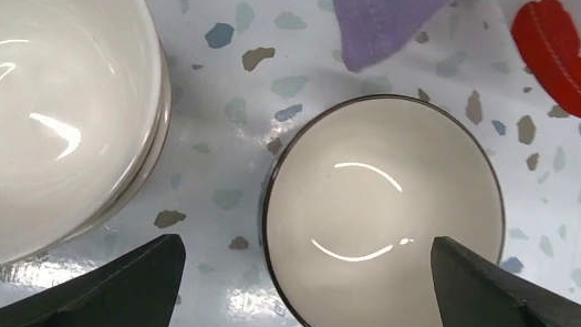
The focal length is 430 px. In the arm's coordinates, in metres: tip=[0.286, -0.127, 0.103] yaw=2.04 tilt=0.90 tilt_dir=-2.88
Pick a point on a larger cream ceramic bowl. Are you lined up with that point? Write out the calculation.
Larger cream ceramic bowl: at (47, 73)
Spot straight below the gripper: (270, 226)
Gap right in the image ≈ -0.098 m
Gap up in the image ≈ 0.066 m
Image right, in the arm's axes = (cos(yaw), sin(yaw)) = (cos(2.04), sin(2.04)) = (-0.452, 0.892)
Image up, in the arm's axes = (-sin(yaw), cos(yaw)) = (-0.892, -0.452)
Move = gap right · image right + gap up · image up = -0.098 · (-0.452, 0.892) + 0.066 · (-0.892, -0.452) = (-0.015, -0.117) m
New position = tip + move = (0.286, -0.127) + (-0.015, -0.117) = (0.271, -0.244) m
Length of the move = √((-0.015)² + (-0.117)²) = 0.118 m
Lined up (within 0.02 m)? 0.118 ≥ 0.02, so no
